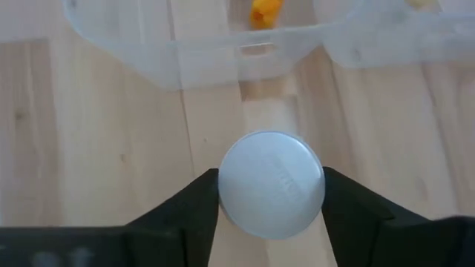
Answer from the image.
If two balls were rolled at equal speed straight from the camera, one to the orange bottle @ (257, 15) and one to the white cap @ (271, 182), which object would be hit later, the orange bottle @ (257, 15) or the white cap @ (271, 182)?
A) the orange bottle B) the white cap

A

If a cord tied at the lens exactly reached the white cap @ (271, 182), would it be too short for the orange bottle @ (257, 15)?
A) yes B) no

A

